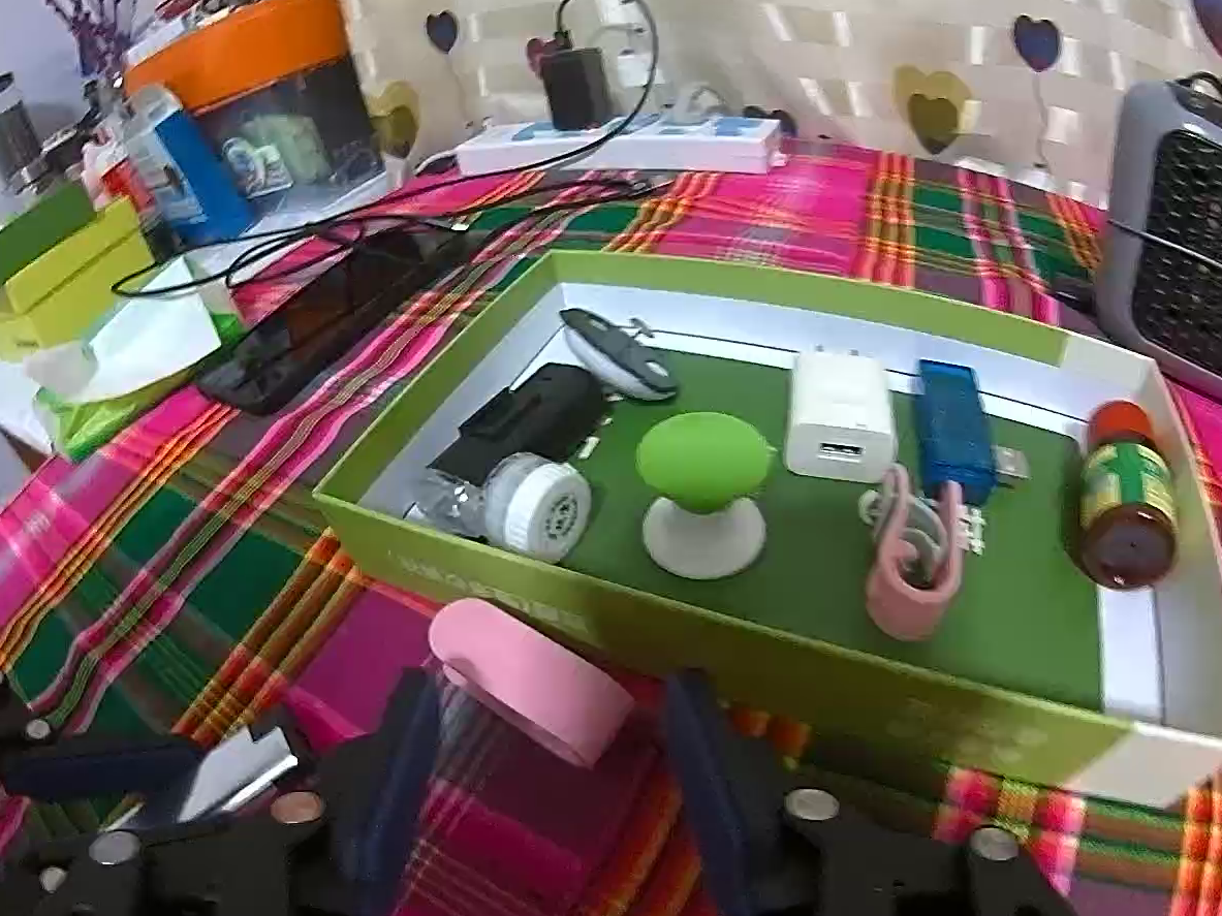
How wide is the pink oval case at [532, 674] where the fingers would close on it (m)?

0.020 metres.

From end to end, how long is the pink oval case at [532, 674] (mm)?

49 millimetres.

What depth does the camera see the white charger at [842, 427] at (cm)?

16.3 centimetres.

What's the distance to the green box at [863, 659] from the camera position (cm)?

10.3 centimetres.

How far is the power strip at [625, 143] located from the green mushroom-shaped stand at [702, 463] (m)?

0.356 metres.

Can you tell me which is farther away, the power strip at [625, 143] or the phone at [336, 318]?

The power strip.

